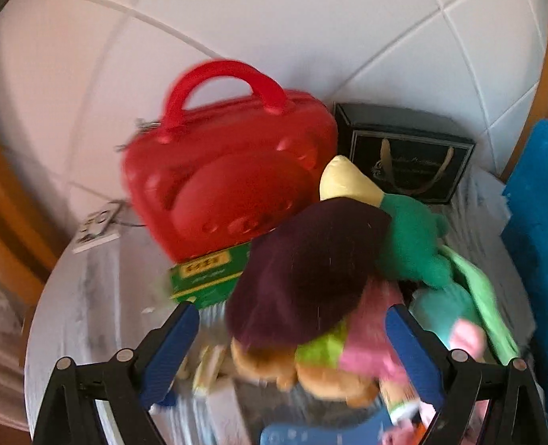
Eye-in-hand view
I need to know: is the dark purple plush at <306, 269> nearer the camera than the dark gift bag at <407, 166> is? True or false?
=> true
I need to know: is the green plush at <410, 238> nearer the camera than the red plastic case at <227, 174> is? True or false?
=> true
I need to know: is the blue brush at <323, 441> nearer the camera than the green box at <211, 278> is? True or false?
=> true
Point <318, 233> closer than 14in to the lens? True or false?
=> true
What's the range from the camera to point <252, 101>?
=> Maybe 30.0cm.
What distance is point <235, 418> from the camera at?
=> Depth: 23.1cm.
